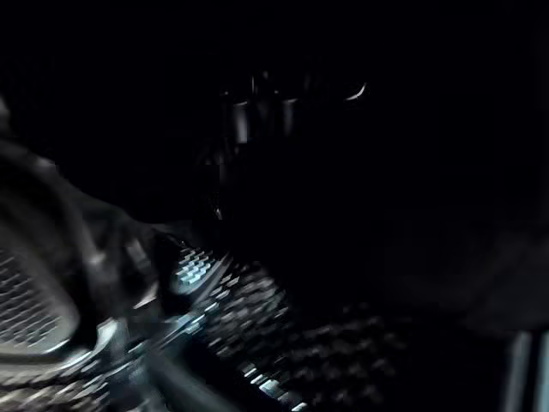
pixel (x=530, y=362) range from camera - 6.4 centimetres
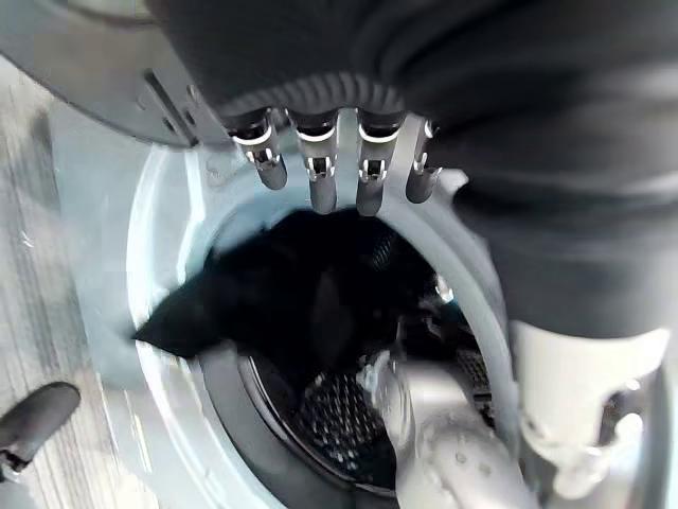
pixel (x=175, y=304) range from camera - 33.2 centimetres
